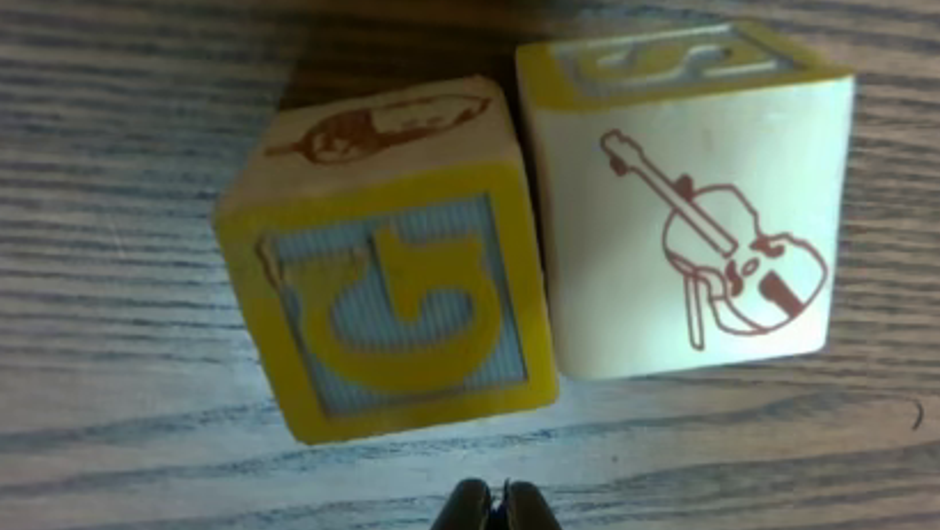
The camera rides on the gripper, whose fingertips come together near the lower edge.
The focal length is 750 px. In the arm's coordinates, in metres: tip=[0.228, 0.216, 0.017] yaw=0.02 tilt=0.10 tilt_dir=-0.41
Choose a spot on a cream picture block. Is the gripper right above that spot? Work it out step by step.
Cream picture block: at (686, 122)
Where the gripper would land: (478, 397)
Error right in the image: about 0.017 m
Error up in the image: about 0.054 m
Image right, in the arm's axes = (cos(yaw), sin(yaw)) = (cos(0.02), sin(0.02)) = (1.000, 0.020)
Image up, in the arm's axes = (-sin(yaw), cos(yaw)) = (-0.020, 1.000)
Move = error right * image right + error up * image up = 0.017 * (1.000, 0.020) + 0.054 * (-0.020, 1.000) = (0.016, 0.054) m
New position = tip + move = (0.228, 0.216) + (0.016, 0.054) = (0.244, 0.270) m
Length of the move = sqrt(0.016^2 + 0.054^2) = 0.056 m
Lined up (within 0.02 m)? 0.056 >= 0.02, so no
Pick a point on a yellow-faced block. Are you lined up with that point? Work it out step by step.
Yellow-faced block: at (374, 228)
Where the gripper would land: (478, 397)
Error right in the image: about -0.012 m
Error up in the image: about 0.044 m
Image right, in the arm's axes = (cos(yaw), sin(yaw)) = (cos(0.02), sin(0.02)) = (1.000, 0.020)
Image up, in the arm's axes = (-sin(yaw), cos(yaw)) = (-0.020, 1.000)
Move = error right * image right + error up * image up = -0.012 * (1.000, 0.020) + 0.044 * (-0.020, 1.000) = (-0.013, 0.044) m
New position = tip + move = (0.228, 0.216) + (-0.013, 0.044) = (0.215, 0.260) m
Length of the move = sqrt((-0.013)^2 + 0.044^2) = 0.046 m
Lined up (within 0.02 m)? 0.046 >= 0.02, so no
